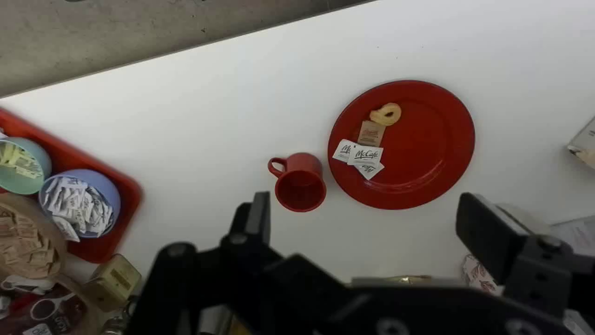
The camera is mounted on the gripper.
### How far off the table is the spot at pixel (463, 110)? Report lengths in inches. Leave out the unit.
0.7

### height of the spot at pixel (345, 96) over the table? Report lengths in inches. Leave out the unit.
0.0

